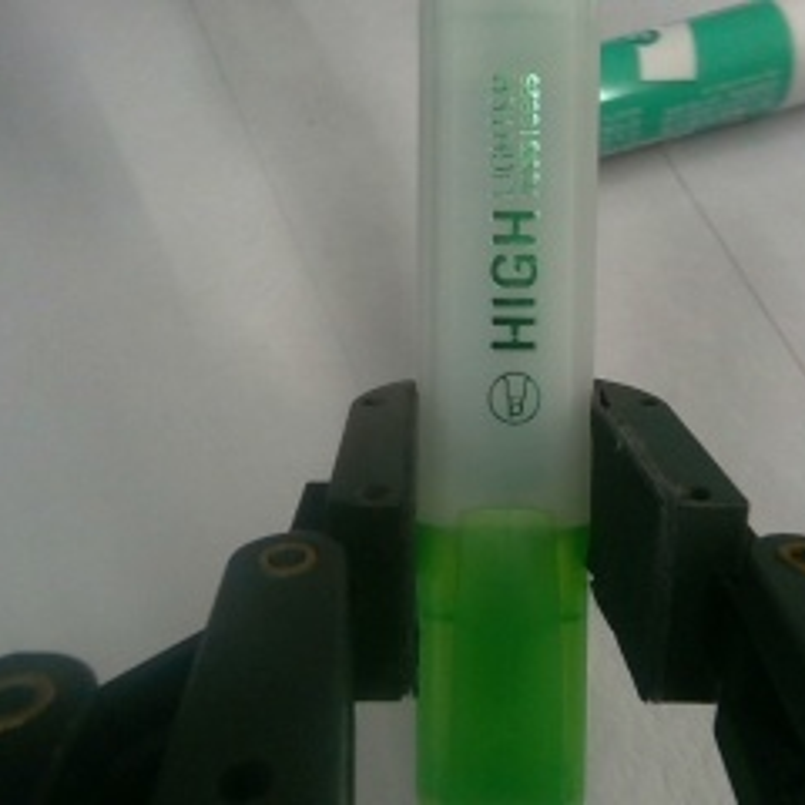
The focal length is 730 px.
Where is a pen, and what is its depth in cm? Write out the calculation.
Pixel: (504, 48)
Endpoints: (421, 401), (589, 403)
Apparent size = √((589 - 421)² + (403 - 401)²) = 168 px
True size ≈ 2.0 cm
Distance from the camera = focal length × true size / apparent size = 730 × 2.0 / 168 = 8.7 cm
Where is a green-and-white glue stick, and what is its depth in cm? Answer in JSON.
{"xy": [756, 58], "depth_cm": 15.9}
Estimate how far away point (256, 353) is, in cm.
17.0
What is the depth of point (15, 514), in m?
0.162
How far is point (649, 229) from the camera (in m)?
0.174
